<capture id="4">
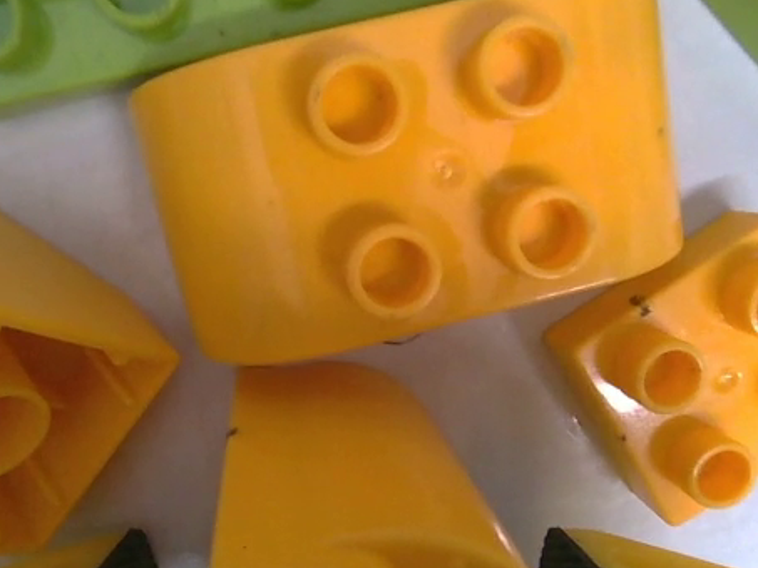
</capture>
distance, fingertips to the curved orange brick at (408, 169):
57 millimeters
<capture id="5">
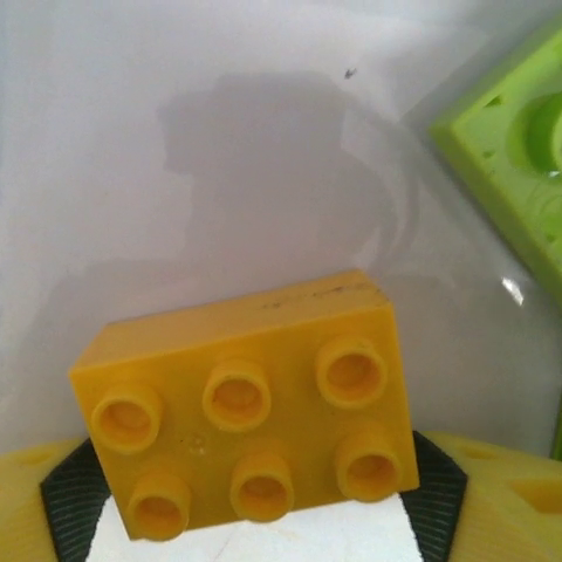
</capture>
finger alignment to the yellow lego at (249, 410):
Left by 1 millimeter, then up by 26 millimeters
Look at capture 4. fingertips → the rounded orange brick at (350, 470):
39 millimeters
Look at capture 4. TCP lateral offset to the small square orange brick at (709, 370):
Right by 47 millimeters
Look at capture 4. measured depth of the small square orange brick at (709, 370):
84 millimeters
